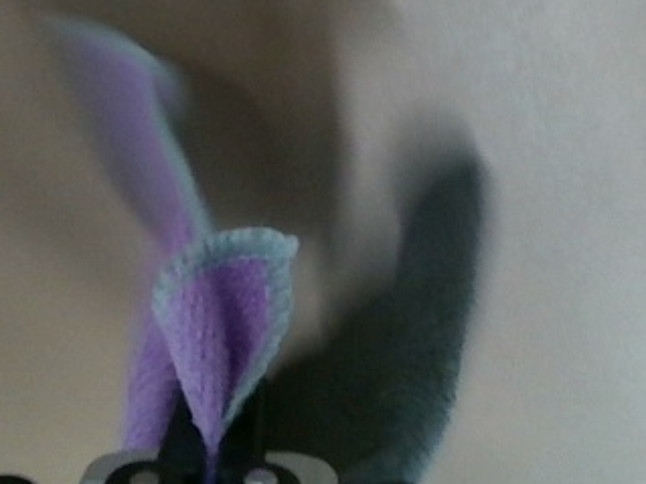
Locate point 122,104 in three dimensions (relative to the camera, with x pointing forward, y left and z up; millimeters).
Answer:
(304, 80, 55)

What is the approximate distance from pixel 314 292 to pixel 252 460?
0.256m

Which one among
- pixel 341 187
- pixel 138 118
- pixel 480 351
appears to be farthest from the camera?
pixel 480 351

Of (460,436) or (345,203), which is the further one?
(460,436)

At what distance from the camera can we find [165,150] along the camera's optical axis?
12.64 inches

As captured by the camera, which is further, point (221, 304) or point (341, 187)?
point (341, 187)

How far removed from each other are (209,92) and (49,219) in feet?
0.316

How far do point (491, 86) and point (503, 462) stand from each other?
0.261 metres

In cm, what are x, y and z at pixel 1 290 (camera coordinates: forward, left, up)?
(37.5, 15.6, -2.4)

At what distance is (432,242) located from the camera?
36.9 centimetres

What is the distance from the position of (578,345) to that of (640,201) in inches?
3.77

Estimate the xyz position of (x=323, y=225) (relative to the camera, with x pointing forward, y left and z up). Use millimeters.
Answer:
(361, 1, 8)

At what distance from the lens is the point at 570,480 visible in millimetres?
514

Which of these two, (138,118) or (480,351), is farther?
(480,351)

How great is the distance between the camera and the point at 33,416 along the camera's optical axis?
0.437 m

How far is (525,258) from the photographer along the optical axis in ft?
1.277

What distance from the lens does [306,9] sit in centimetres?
29.4

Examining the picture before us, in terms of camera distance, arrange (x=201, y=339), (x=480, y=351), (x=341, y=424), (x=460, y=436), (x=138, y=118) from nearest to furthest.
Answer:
(x=201, y=339), (x=341, y=424), (x=138, y=118), (x=480, y=351), (x=460, y=436)

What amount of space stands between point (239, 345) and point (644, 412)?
0.407m

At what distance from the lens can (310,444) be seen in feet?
0.822

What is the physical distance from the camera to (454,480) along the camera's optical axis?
0.503 m

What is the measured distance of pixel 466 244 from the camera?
373 mm

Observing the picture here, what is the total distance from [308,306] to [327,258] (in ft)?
0.103
